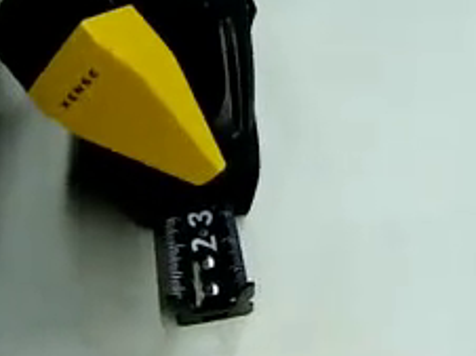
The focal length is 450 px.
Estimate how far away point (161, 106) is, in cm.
10.6
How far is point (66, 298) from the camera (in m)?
0.142
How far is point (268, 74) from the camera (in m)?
0.200
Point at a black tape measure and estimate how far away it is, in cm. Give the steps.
Location: (203, 268)
Endpoints: (191, 211), (213, 318)
Apparent span = √((213 − 191)² + (318 − 211)²) = 109 px
Actual span ≈ 3.4 cm
Distance = focal length × actual span / apparent span = 450 × 3.4 / 109 = 14.0 cm
